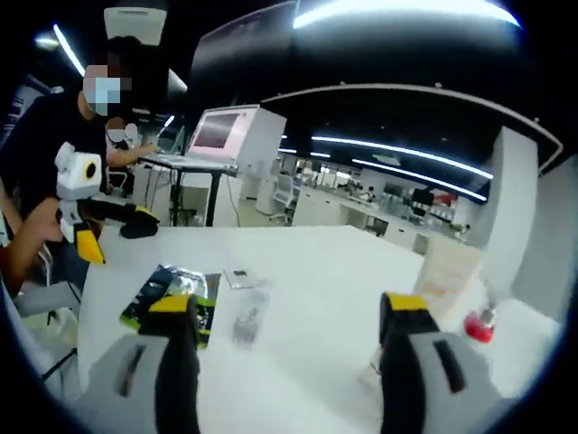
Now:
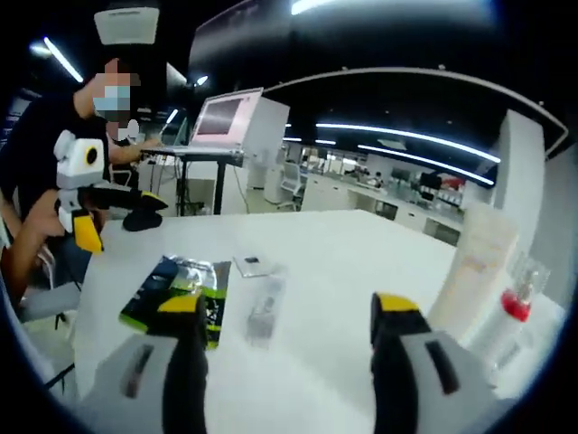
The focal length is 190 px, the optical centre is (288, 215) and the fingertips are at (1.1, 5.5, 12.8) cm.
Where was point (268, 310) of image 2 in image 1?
[252, 319]
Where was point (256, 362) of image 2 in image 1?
[241, 368]
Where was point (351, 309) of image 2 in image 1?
[332, 323]
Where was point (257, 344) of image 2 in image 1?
[242, 351]
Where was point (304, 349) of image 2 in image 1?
[287, 360]
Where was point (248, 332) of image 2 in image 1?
[234, 338]
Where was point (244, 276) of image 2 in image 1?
[232, 287]
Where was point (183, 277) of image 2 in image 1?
[177, 285]
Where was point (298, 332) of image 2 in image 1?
[281, 343]
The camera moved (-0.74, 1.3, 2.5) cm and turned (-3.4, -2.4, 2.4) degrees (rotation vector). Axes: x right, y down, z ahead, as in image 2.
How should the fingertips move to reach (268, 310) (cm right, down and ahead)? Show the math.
Match in image 1: (252, 319)
Lens distortion: too large to triangulate
Estimated depth: about 19.9 cm
Right of the camera: about -2.3 cm
Down from the camera: about 11.0 cm
Offset = (right, down, depth) - fingertips = (-2.3, 11.0, 19.9) - (1.1, 5.5, 12.8) = (-3.4, 5.5, 7.1) cm
Between the fingers? no
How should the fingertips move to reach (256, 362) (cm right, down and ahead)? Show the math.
Match in image 1: (241, 368)
Lens distortion: too large to triangulate
Estimated depth: about 14.0 cm
Right of the camera: about -3.1 cm
Down from the camera: about 14.0 cm
Offset = (right, down, depth) - fingertips = (-3.1, 14.0, 14.0) - (1.1, 5.5, 12.8) = (-4.2, 8.5, 1.2) cm
Between the fingers? no
